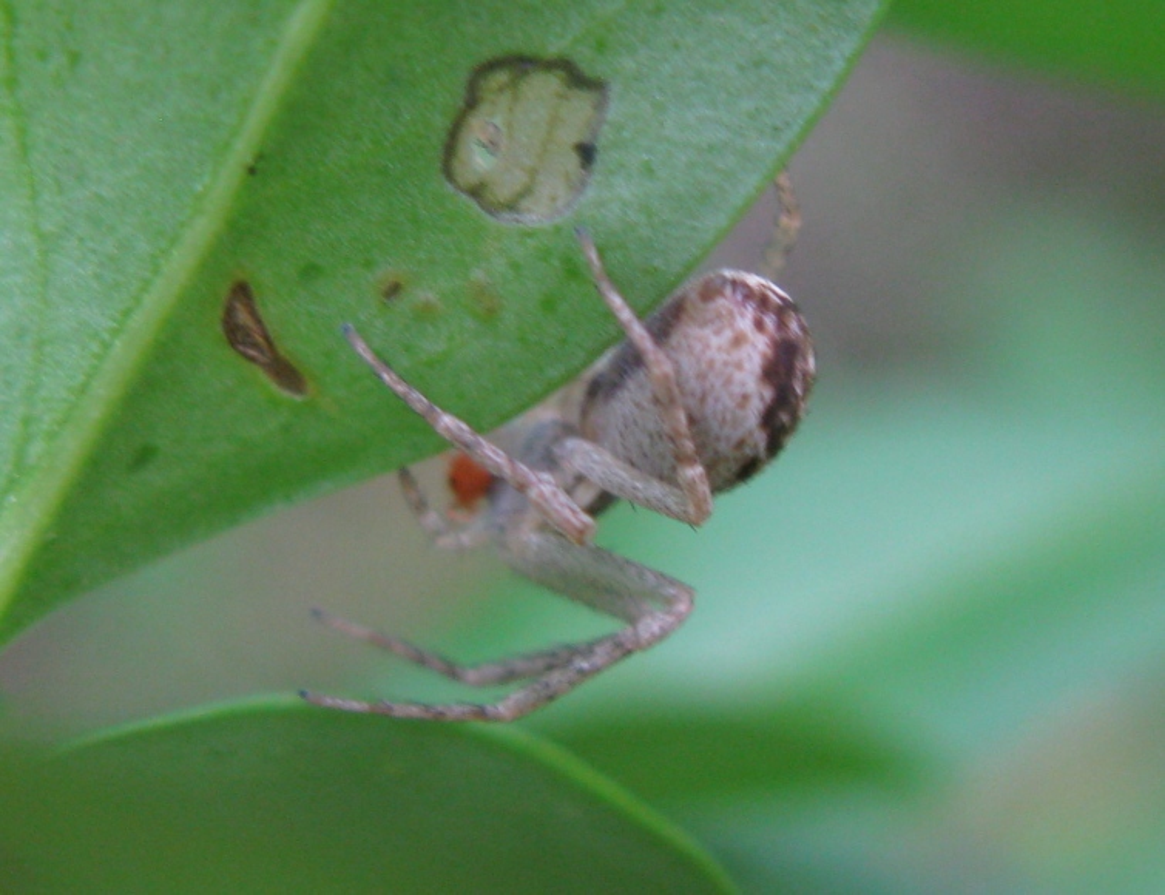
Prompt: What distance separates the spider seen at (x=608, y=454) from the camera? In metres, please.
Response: 0.036 metres

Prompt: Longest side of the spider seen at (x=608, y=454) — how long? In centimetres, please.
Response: 1.3 centimetres

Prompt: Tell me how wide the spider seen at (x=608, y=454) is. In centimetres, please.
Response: 0.8 centimetres

